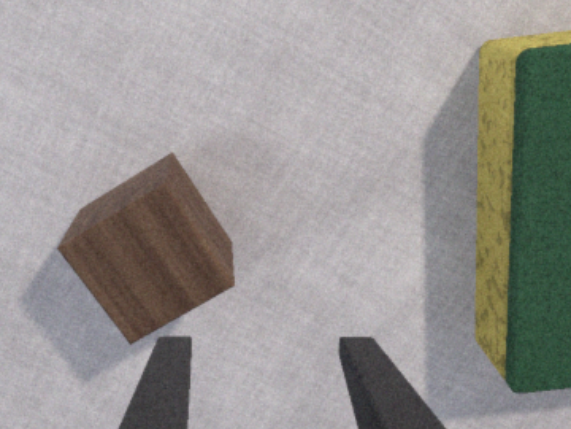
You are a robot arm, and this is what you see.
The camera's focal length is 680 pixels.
<question>How far is it from the cube near column 149, row 250 over to the spot at column 29, row 145? Reply in plain English.</question>
<answer>Measured point to point, the cube near column 149, row 250 and the spot at column 29, row 145 are 0.061 metres apart.</answer>
<question>Report the depth value at the spot at column 237, row 313. Reply in plain English.</question>
<answer>The depth of the spot at column 237, row 313 is 0.245 metres.</answer>
<question>I'm trying to figure out if the spot at column 332, row 378 or the cube near column 149, row 250 is closer to the camera. Which? Reply in plain English.</question>
<answer>Of the spot at column 332, row 378 and the cube near column 149, row 250, the camera is closer to the cube near column 149, row 250.</answer>
